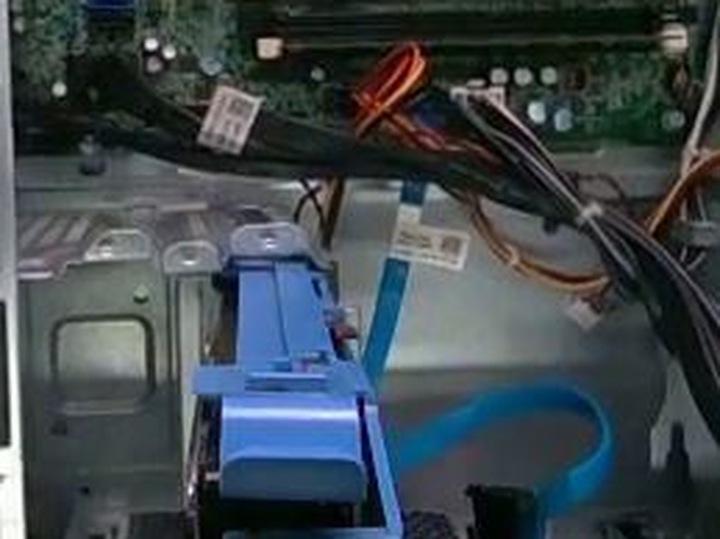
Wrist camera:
1. Distance of point (360, 120) relative to point (637, 159) (millimetres)?
about 132 mm
2. how far is it point (668, 526) to point (429, 279)
In millimetres, please.
about 130 mm
3. Checking: how far is point (429, 279) from my camera right now (millimetres)?
about 420 mm
4. depth of point (360, 120)
In millimetres, please.
about 329 mm
5. Distance from camera: which is greater, point (668, 526) or point (504, 123)?
point (668, 526)
6. Say the depth of point (334, 468). In millimetres, please.
about 132 mm
